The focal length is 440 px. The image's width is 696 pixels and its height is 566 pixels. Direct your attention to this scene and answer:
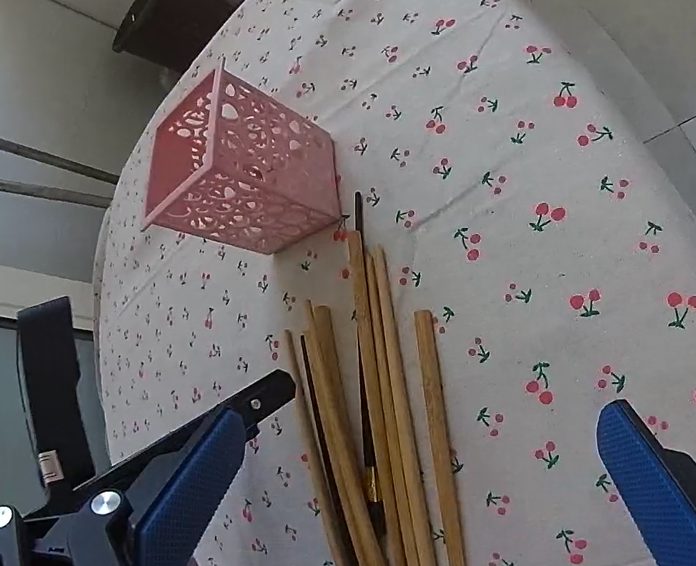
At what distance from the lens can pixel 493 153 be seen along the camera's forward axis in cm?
20.8

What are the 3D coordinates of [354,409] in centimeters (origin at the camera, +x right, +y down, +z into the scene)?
(0.2, 7.0, 23.9)

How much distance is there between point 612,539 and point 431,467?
0.096m

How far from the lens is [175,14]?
774mm

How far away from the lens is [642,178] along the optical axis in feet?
0.515

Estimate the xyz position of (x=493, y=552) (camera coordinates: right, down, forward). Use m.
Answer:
(0.064, 0.128, 0.172)

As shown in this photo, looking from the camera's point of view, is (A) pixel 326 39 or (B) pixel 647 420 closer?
(B) pixel 647 420

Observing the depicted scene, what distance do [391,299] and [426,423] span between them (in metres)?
0.068

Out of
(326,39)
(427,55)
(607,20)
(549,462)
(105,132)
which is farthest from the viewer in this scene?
(105,132)

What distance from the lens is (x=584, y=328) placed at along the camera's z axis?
0.166 meters

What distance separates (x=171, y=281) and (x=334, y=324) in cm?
22.3

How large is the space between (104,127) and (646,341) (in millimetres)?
1062

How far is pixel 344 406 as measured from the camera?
0.242 meters

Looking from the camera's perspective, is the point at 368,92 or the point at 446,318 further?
the point at 368,92

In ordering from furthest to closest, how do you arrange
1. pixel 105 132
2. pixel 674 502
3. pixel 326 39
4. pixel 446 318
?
pixel 105 132, pixel 326 39, pixel 446 318, pixel 674 502

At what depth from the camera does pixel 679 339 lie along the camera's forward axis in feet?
0.450

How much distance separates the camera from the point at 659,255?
14.7 centimetres

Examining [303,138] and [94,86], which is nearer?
[303,138]

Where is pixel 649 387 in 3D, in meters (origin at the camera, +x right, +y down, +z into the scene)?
(0.119, 0.043, 0.143)

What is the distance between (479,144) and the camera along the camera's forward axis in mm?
214

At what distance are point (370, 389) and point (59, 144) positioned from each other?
89.0cm

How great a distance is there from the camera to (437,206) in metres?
0.224

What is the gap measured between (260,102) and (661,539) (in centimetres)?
26.3
